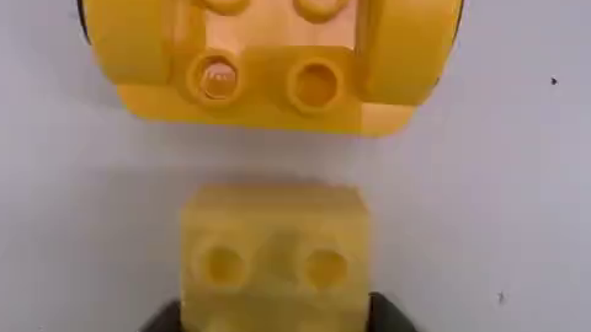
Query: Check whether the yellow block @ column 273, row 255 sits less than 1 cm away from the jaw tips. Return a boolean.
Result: False
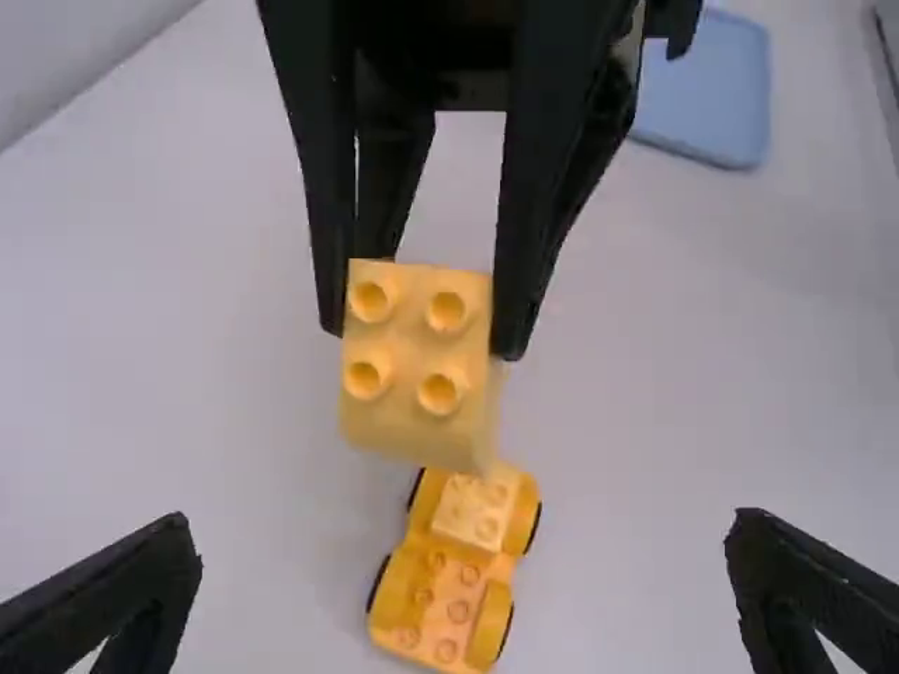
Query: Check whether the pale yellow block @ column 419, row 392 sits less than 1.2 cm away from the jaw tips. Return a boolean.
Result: False
